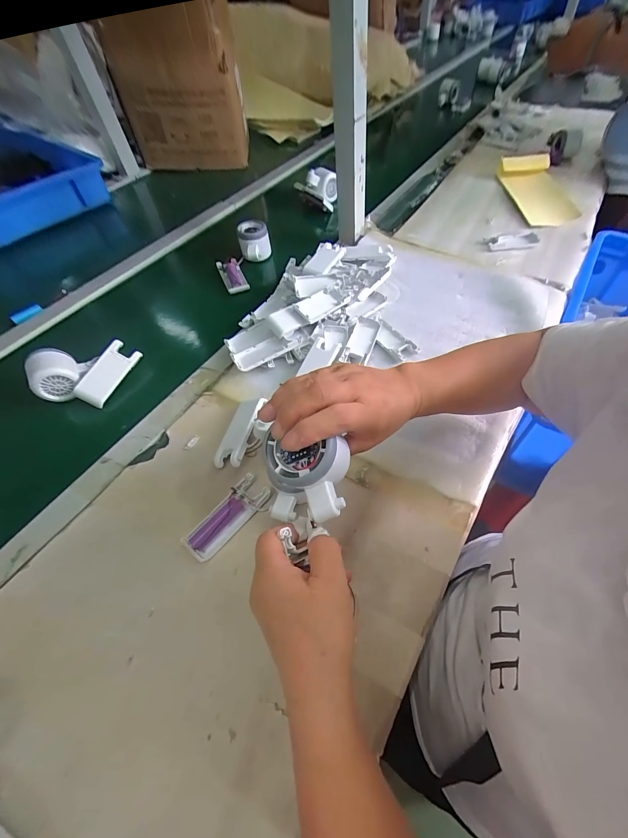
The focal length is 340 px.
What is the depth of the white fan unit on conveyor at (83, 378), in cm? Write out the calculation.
Edges: (24, 370), (143, 355)
Physical span ≈ 17.1 cm
Span in the image = √((143 − 24)² + (370 − 355)²) = 120 px
Depth = focal length × physical span ÷ span in the image = 340 × 17.1 ÷ 120 = 48.5 cm
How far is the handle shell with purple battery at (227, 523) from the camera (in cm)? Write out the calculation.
Edges: (267, 487), (195, 559)
Physical span ≈ 11.6 cm
Span in the image = √((267 − 195)² + (559 − 487)²) = 102 px
Depth = focal length × physical span ÷ span in the image = 340 × 11.6 ÷ 102 = 38.7 cm
